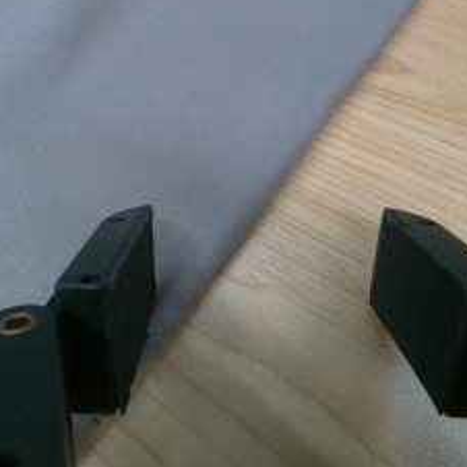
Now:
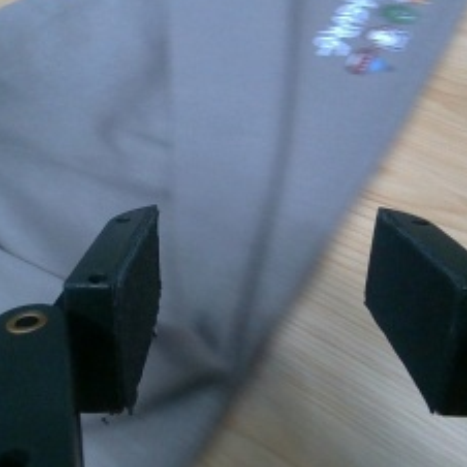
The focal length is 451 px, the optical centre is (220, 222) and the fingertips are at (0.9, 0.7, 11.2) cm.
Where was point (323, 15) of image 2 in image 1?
out of view
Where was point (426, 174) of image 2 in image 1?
[453, 74]
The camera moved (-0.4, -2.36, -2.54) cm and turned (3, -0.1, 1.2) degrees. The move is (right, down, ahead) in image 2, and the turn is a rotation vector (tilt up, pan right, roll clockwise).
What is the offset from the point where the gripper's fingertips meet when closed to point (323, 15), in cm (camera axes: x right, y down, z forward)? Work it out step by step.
Match in image 1: out of view, so can't triangulate
Depth ~ 23.5 cm
Right of the camera = (x - centre x) * depth / focal length = (323 - 220) * 23.5 / 451 = 5.4 cm
Down from the camera = (y - centre y) * depth / focal length = (15 - 222) * 23.5 / 451 = -10.8 cm
Offset = (right, down, depth) - fingertips = (5.4, -10.8, 23.5) - (0.9, 0.7, 11.2) = (4.5, -11.5, 12.3) cm
Between the fingers? no
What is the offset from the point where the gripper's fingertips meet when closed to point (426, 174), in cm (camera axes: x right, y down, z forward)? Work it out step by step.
Match in image 1: (453, 74)
Lens distortion: small
With the camera's turn undone = (453, 74) rotated by (-3, 0.1, -1.2) degrees = (447, 95)
Shift in y = 95 - 174 = -79 px
Pixels from centre = 95 - 222 = -127 px
Depth = (focal length * move down - pixels from centre * move ahead) / shift = (451 * (-2.36) - (-127) * (-2.54)) / (-79) = (-1064.36 - 322.58) / (-79) = -1386.94 / (-79) = 17.6 cm
Right of the camera = (x - centre x) * depth / focal length = (426 - 220) * 17.6 / 451 = 8.0 cm
Down from the camera = (y - centre y) * depth / focal length = (174 - 222) * 17.6 / 451 = -1.9 cm
Offset = (right, down, depth) - fingertips = (8.0, -1.9, 17.6) - (0.9, 0.7, 11.2) = (7.1, -2.6, 6.4) cm
Between the fingers? no
